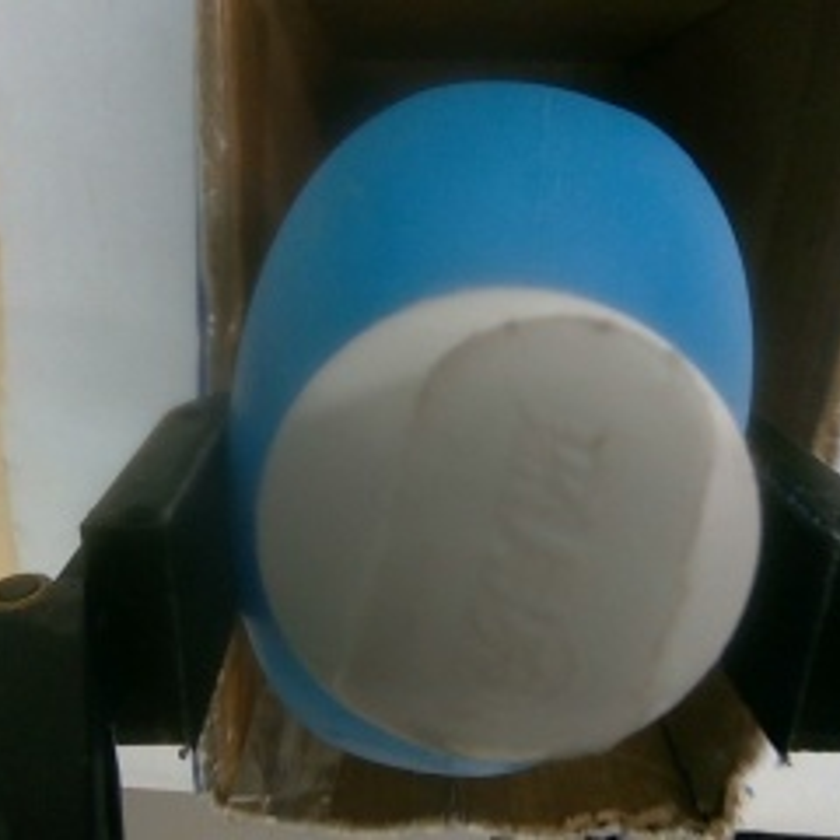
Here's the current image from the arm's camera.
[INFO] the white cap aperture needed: 4 centimetres
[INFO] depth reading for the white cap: 7 centimetres
